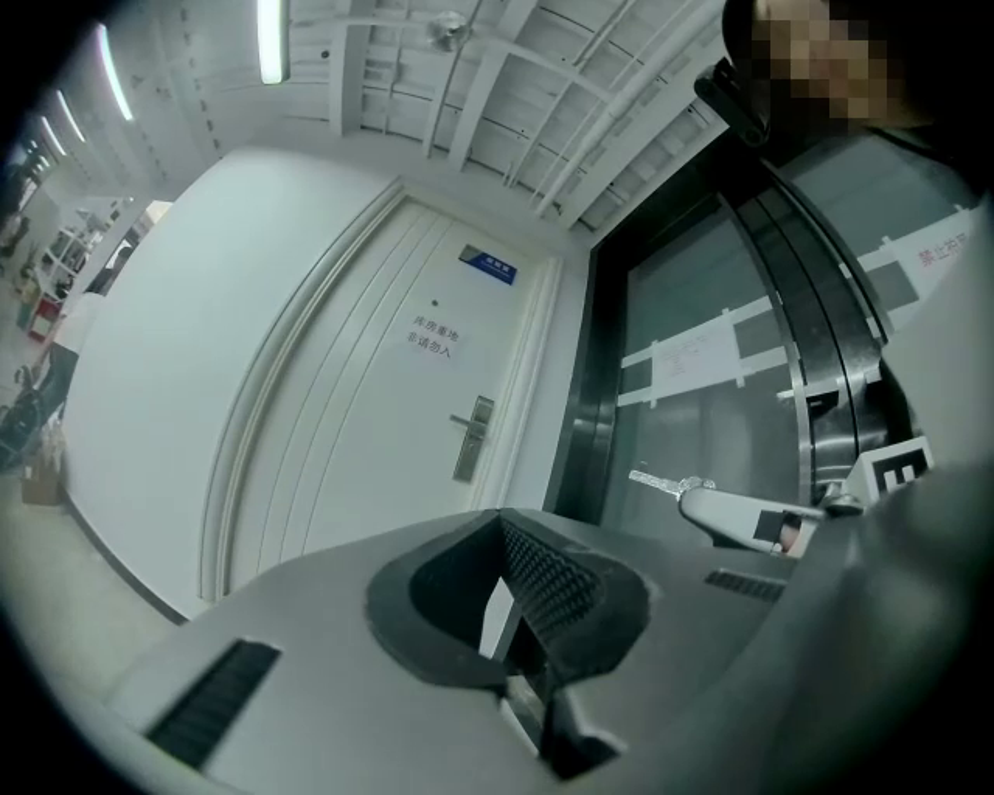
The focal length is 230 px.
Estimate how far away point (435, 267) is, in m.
0.976
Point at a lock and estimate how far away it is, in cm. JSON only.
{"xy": [474, 438], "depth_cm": 89.0}
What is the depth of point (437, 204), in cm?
101.1
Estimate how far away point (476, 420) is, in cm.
91.0
